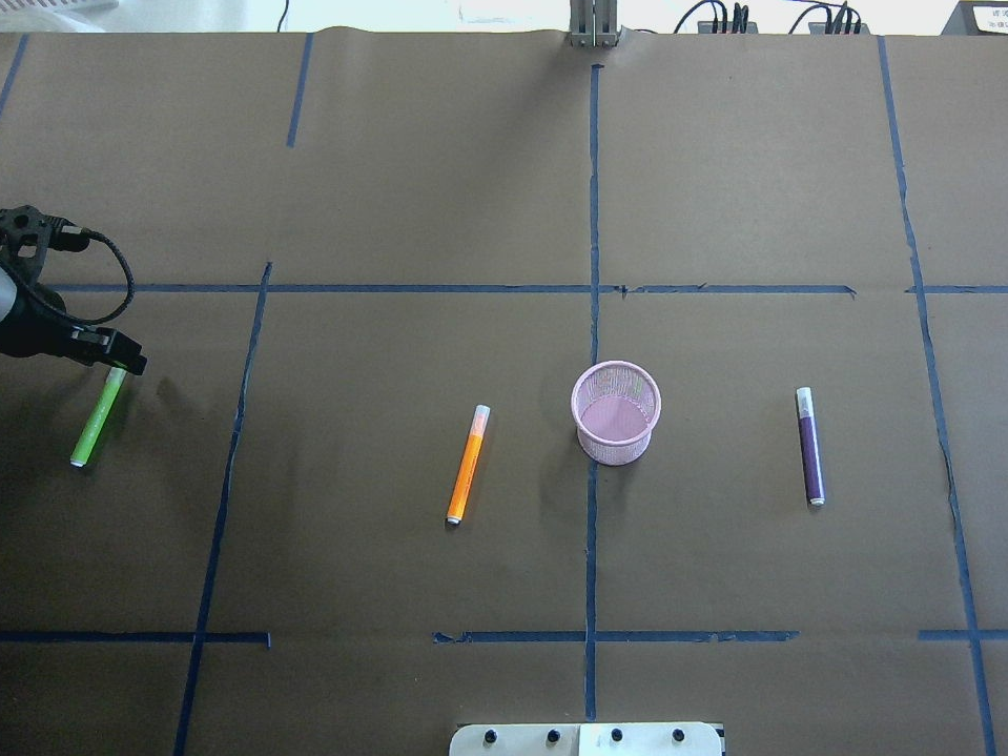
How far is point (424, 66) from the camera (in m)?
1.02
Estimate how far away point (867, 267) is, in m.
0.92
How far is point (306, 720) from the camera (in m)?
0.73
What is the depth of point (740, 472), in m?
0.82
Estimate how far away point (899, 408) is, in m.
0.85
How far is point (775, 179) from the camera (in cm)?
96.4
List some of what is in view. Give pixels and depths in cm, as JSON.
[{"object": "aluminium frame post", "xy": [594, 22], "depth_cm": 98.9}]
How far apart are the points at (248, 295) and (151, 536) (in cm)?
29.4
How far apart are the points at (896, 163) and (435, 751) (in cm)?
88.5
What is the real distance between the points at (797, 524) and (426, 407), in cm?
43.6
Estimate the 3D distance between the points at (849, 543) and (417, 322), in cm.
55.4
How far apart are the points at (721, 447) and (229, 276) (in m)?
0.63
